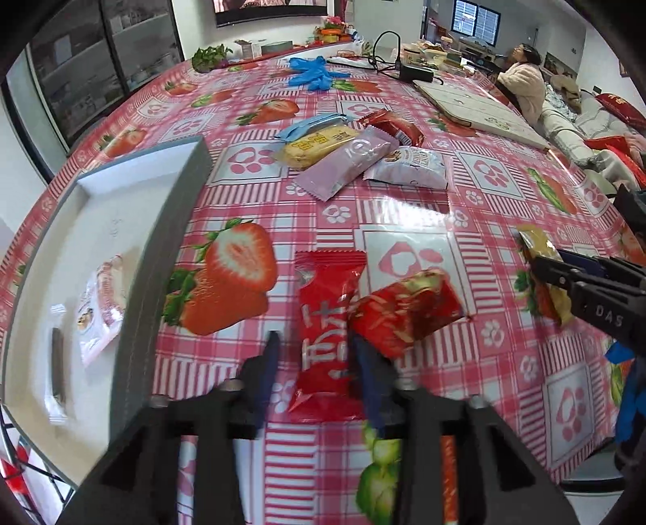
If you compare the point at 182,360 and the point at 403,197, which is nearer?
the point at 182,360

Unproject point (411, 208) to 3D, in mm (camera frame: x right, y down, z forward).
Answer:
(71, -51, 174)

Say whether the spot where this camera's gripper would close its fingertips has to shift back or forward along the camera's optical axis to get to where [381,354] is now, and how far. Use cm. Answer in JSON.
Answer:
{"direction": "back", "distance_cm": 3.5}

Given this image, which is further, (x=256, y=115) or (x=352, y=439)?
(x=256, y=115)

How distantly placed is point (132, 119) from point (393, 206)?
45.8cm

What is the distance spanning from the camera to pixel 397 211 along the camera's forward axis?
0.172m

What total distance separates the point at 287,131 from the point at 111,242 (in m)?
0.196

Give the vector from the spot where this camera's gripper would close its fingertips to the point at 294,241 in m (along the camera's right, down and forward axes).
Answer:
(-0.015, -0.057, 0.030)

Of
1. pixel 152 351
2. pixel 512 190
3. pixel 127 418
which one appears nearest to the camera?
pixel 127 418

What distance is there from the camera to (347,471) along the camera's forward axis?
92mm

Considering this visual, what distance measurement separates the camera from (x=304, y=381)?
0.100 m

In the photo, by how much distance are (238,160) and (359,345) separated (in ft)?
0.649

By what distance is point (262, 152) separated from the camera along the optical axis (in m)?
0.216

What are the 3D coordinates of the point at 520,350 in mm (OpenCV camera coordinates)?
(132, 49, 116)

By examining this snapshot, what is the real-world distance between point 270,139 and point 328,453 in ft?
0.877

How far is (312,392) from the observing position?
0.098 m

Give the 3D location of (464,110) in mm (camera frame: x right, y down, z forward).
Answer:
(229, -257, 271)

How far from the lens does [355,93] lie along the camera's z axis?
0.299 meters

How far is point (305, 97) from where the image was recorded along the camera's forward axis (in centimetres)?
29.1

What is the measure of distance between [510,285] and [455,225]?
6.3 cm

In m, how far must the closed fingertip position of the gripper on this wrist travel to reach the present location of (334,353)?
0.029

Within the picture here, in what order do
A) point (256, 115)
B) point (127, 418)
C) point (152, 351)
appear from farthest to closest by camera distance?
point (256, 115)
point (152, 351)
point (127, 418)

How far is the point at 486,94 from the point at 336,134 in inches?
21.09

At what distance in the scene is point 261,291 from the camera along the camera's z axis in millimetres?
143

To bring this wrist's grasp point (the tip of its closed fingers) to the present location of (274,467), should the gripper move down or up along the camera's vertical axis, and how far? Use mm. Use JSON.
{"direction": "down", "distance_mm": 60}

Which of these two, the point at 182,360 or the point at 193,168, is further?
the point at 193,168

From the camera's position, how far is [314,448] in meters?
0.099
